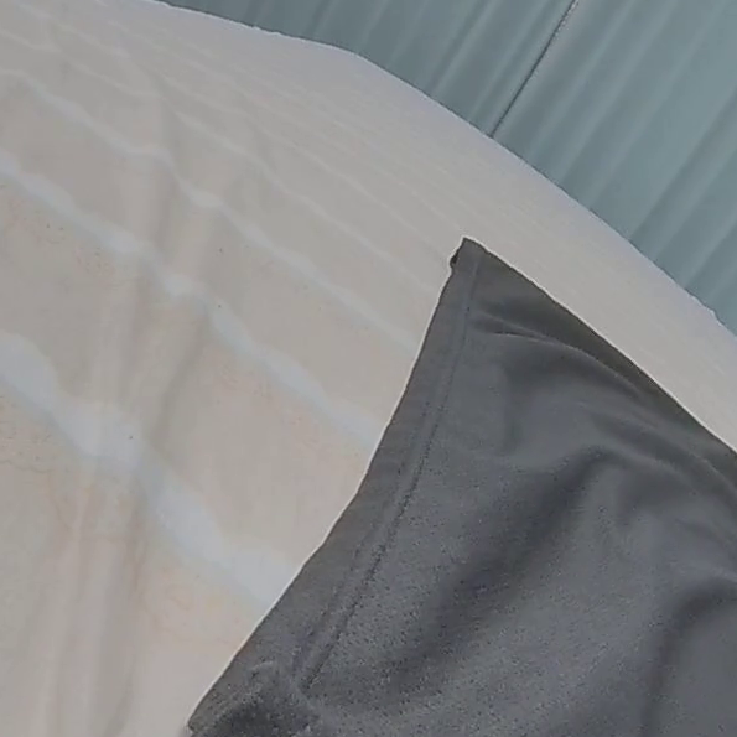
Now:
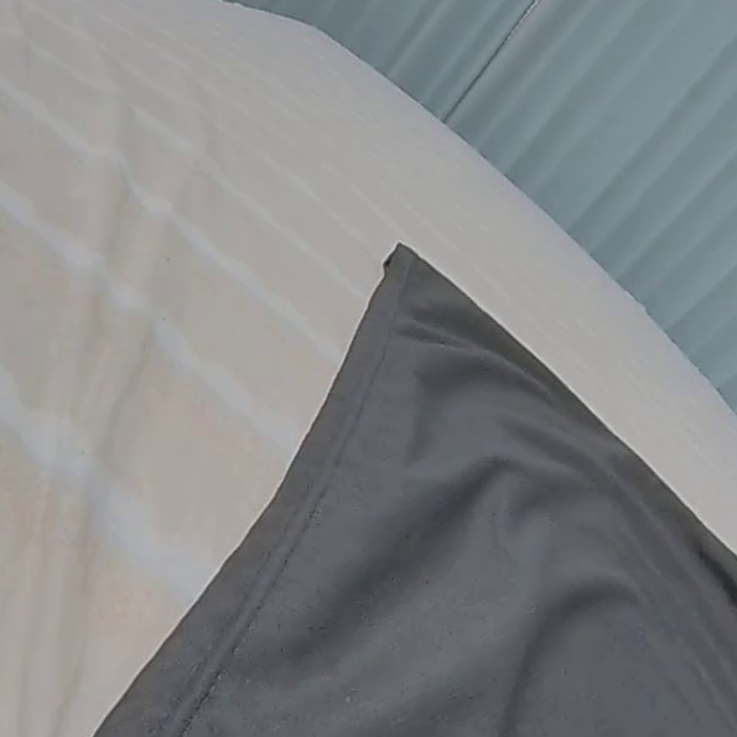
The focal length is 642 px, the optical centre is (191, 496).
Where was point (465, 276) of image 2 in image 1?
[536, 272]
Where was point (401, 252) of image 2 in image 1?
[468, 247]
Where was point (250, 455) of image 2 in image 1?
[326, 446]
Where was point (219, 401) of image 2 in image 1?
[287, 390]
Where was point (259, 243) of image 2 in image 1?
[318, 237]
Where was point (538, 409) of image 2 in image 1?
[628, 402]
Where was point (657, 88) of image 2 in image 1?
[703, 86]
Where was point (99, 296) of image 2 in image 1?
[148, 283]
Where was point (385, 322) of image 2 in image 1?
[460, 315]
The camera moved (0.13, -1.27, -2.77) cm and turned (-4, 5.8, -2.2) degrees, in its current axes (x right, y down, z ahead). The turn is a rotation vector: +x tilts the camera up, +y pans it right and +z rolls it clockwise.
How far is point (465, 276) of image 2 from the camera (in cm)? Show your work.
Match in image 1: (536, 272)
Lens distortion: too large to triangulate
Depth by eye: about 46.8 cm
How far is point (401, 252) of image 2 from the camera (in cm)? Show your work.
Match in image 1: (468, 247)
Lens distortion: too large to triangulate
Depth by eye: about 39.0 cm
